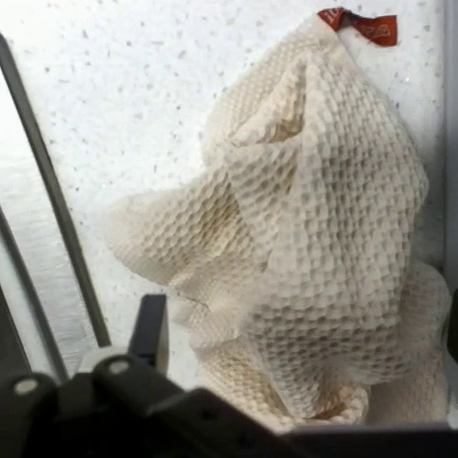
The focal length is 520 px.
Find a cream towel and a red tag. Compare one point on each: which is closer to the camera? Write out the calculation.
Cream towel: at (342, 237), depth ≈ 18.4 cm
Red tag: at (374, 31), depth ≈ 23.1 cm
Depths: 18.4 < 23.1
Closer to the camera: cream towel
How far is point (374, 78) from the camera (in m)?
0.24
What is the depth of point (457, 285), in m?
0.26
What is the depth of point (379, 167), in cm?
19.3
